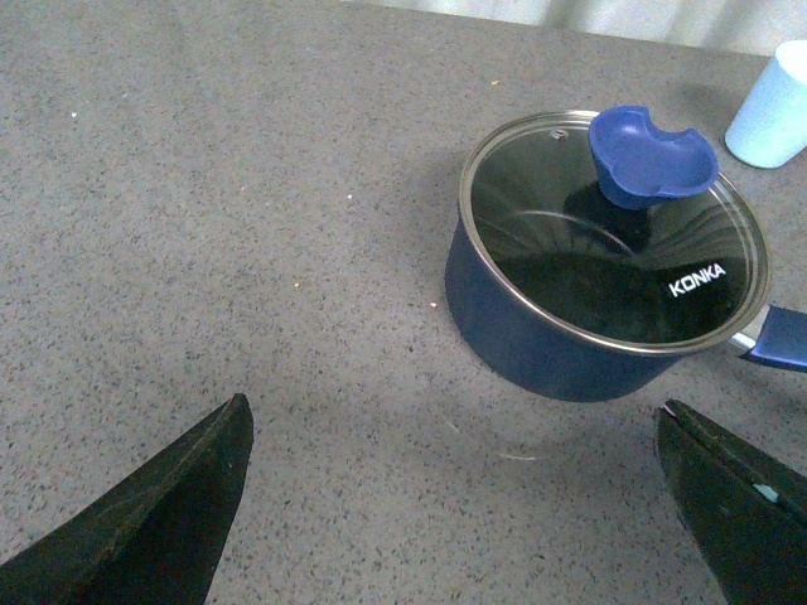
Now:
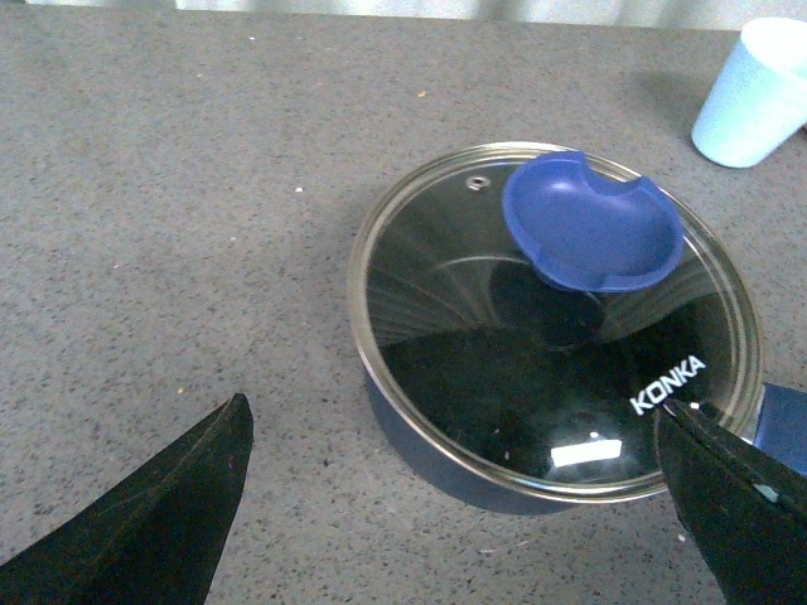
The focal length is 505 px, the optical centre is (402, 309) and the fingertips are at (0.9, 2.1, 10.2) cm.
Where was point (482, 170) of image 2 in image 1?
[559, 129]
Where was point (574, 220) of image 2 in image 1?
[638, 153]
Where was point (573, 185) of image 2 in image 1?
[638, 130]
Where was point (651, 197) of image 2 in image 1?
[696, 142]
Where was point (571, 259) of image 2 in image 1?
[635, 177]
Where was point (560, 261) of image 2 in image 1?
[627, 177]
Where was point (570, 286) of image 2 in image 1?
[634, 193]
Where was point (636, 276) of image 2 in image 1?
[681, 188]
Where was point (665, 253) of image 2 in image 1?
[703, 177]
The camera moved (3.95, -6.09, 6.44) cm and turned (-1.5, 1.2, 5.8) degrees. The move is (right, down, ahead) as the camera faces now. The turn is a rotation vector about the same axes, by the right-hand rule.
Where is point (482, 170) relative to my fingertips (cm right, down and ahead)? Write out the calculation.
Match in image 1: (559, 129)
Lens distortion: small
Corrected for the turn = (559, 129) rotated by (1.5, -1.2, -5.8) degrees = (529, 101)
Parallax in y = 101 - 170 = -69 px
Pixels from centre = 101 - 309 = -208 px
Depth = (focal length * move down - pixels from centre * move ahead) / parallax = (505 * (-6.09) - (-208) * 6.44) / (-69) = (-3075.45 - (-1339.52)) / (-69) = -1735.93 / (-69) = 25.2 cm
Right of the camera = (x - centre x) * depth / focal length = (482 - 402) * 25.2 / 505 = 4.0 cm
Down from the camera = (y - centre y) * depth / focal length = (170 - 309) * 25.2 / 505 = -6.9 cm
Offset = (right, down, depth) - fingertips = (4.0, -6.9, 25.2) - (0.9, 2.1, 10.2) = (3.1, -9.0, 15.0) cm
Between the fingers? no
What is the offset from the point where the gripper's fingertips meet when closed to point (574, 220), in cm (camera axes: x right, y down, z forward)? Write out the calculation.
Match in image 1: (638, 153)
Lens distortion: small
Corrected for the turn = (638, 153) rotated by (1.5, -1.2, -5.8) degrees = (610, 117)
Parallax in y = 117 - 220 = -103 px
Pixels from centre = 117 - 309 = -192 px
Depth = (focal length * move down - pixels from centre * move ahead) / parallax = (505 * (-6.09) - (-192) * 6.44) / (-103) = (-3075.45 - (-1236.48)) / (-103) = -1838.97 / (-103) = 17.9 cm
Right of the camera = (x - centre x) * depth / focal length = (574 - 402) * 17.9 / 505 = 6.1 cm
Down from the camera = (y - centre y) * depth / focal length = (220 - 309) * 17.9 / 505 = -3.2 cm
Offset = (right, down, depth) - fingertips = (6.1, -3.2, 17.9) - (0.9, 2.1, 10.2) = (5.2, -5.3, 7.7) cm
Between the fingers? no
